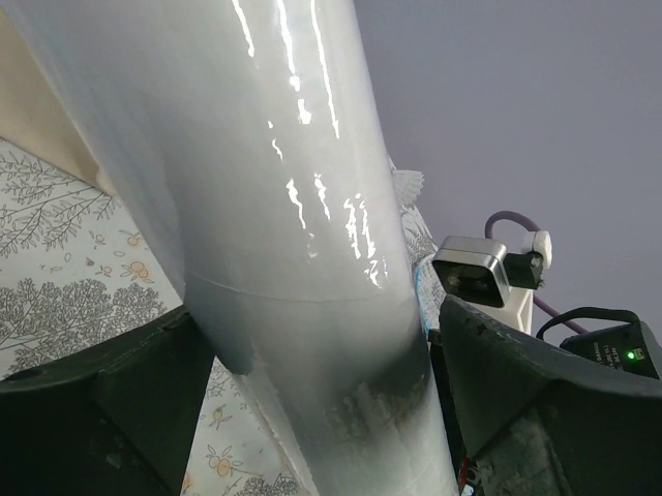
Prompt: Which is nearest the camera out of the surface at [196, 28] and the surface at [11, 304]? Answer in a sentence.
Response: The nearer one is the surface at [196, 28].

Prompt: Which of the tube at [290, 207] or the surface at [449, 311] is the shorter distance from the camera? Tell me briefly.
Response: The tube at [290, 207], I think.

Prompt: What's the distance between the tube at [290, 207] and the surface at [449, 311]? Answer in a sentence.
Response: My estimate is 7.6 centimetres.

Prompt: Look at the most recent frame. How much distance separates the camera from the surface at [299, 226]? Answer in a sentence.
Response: It's about 8.8 centimetres away.

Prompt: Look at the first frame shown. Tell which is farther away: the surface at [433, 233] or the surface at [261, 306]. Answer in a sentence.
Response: It's the surface at [433, 233].

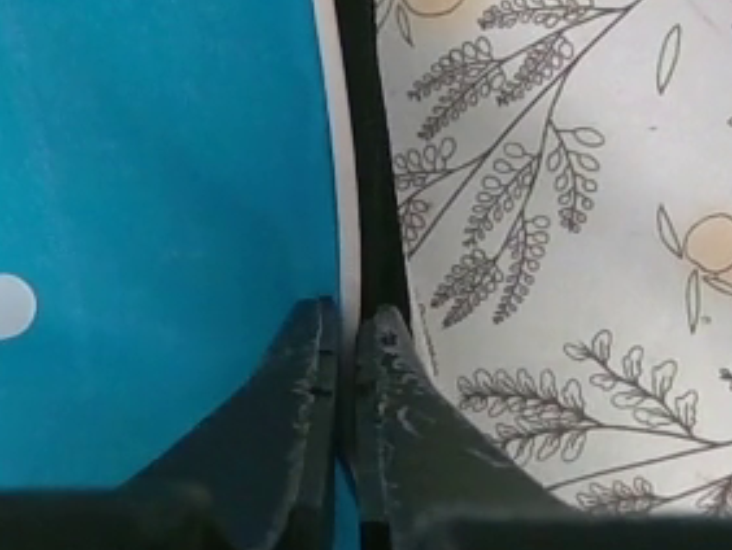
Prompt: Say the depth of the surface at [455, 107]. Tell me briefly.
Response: Looks like 15.9 centimetres.

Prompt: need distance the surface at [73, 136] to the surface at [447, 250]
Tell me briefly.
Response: 6.2 centimetres or so.

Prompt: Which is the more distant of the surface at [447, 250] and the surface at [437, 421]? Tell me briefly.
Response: The surface at [447, 250], I'd say.

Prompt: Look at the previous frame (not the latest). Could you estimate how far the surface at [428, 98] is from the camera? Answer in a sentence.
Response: It's 76.5 centimetres away.

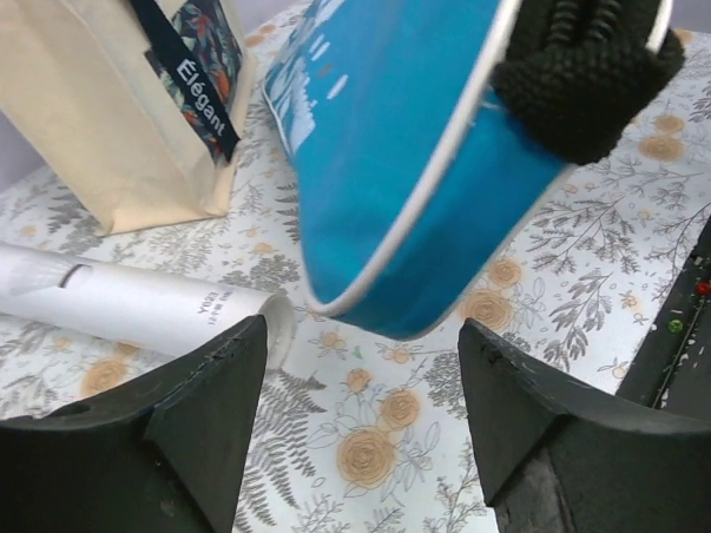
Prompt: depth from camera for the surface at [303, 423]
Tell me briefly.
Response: 33.8 centimetres or so.

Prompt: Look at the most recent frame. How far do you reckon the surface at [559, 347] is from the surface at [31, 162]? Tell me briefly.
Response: Approximately 67.5 centimetres.

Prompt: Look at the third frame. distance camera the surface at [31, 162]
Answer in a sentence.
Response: It's about 61.5 centimetres away.

